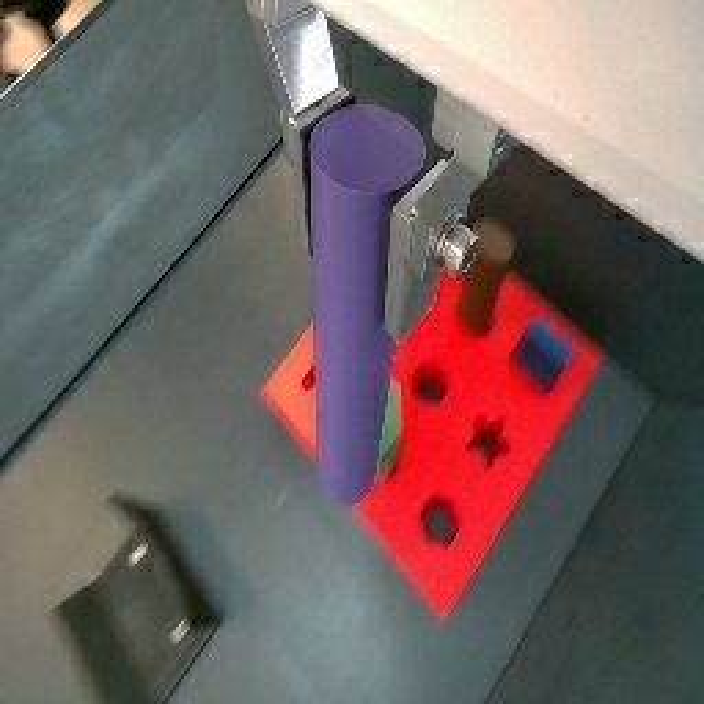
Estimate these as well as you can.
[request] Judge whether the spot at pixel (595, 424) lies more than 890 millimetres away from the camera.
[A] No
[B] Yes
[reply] A
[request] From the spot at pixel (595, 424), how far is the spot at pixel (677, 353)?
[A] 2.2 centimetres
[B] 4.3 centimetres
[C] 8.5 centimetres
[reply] C
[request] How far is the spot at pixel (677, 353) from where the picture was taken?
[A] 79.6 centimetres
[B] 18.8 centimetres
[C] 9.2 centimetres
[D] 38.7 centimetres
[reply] D
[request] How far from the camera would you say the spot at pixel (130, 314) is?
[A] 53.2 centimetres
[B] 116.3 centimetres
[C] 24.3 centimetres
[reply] A
